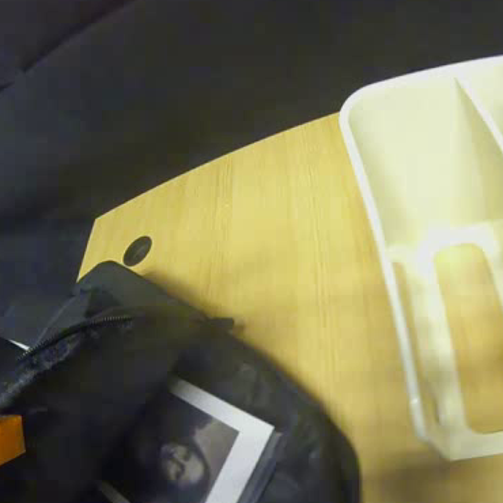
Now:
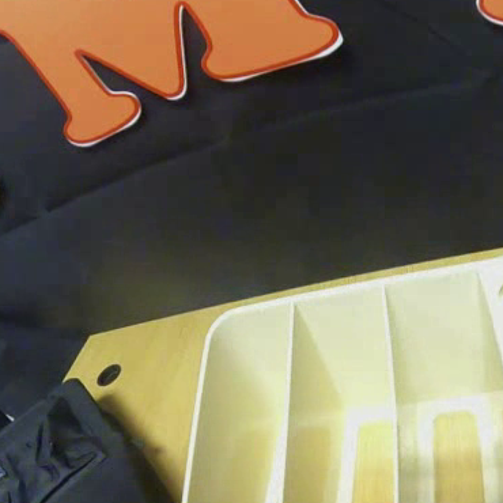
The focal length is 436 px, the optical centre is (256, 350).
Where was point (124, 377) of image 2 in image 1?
[158, 248]
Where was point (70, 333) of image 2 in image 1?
[70, 224]
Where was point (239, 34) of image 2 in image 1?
out of view
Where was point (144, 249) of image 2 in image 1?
[161, 93]
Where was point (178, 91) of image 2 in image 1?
out of view
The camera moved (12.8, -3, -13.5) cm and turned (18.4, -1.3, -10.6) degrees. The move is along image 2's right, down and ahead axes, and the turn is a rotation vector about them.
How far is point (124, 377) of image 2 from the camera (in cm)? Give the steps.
Match in image 1: (158, 248)
Lens distortion: too large to triangulate
Depth ≈ 75.0 cm
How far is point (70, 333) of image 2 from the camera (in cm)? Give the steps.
Match in image 1: (70, 224)
Lens distortion: too large to triangulate
Depth ≈ 90.5 cm
